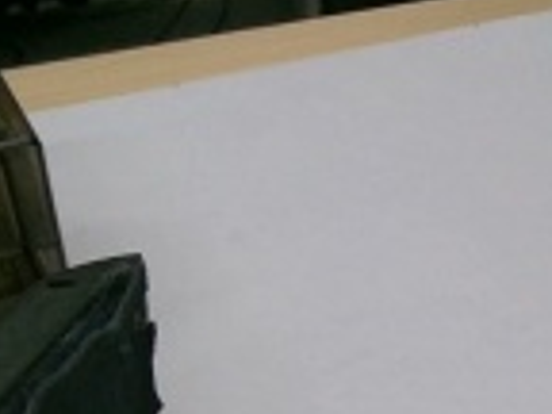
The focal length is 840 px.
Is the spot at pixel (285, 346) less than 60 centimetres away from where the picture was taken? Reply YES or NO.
YES
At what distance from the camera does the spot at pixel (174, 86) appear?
Roughly 46.7 centimetres.
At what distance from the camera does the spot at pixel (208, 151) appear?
The spot at pixel (208, 151) sits about 41.1 centimetres away.
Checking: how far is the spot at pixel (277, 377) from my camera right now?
I'd say 28.8 centimetres.
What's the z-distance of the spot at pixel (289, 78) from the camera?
Looks like 47.5 centimetres.
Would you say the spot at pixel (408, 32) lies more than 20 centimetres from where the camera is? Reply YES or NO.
YES
